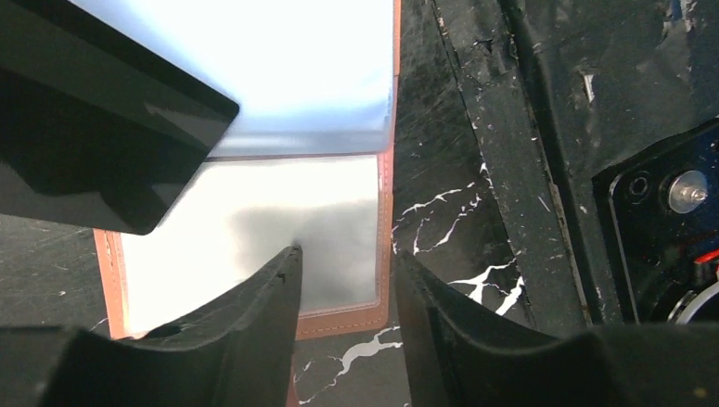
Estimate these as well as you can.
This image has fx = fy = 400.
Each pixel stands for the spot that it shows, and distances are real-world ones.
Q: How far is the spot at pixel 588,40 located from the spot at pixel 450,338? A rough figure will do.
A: 15 cm.
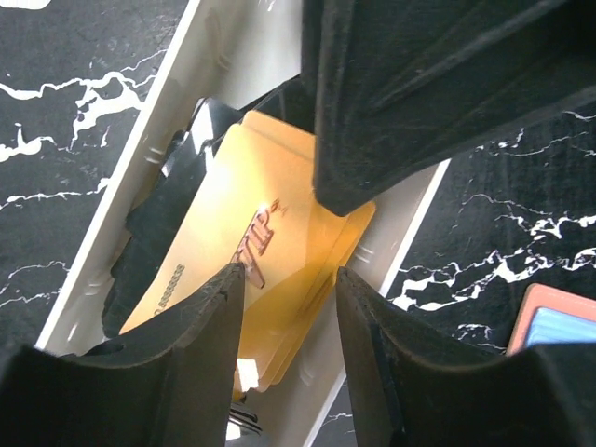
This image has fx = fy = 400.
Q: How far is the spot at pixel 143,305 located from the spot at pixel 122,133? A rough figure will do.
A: 10 cm.
